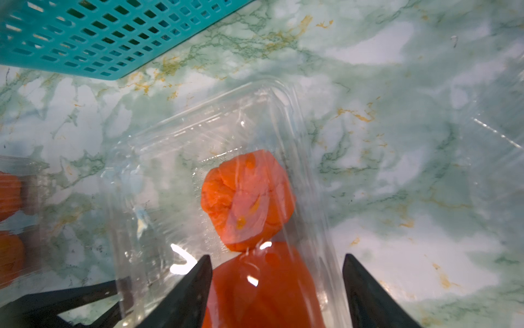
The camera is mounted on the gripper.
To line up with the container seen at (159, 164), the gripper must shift left.
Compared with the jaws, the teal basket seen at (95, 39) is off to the left.
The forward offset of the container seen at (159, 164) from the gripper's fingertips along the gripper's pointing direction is 10 cm.
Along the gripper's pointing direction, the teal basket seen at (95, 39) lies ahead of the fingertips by 11 cm.
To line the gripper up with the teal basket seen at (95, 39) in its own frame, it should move 14 cm left and 10 cm up.
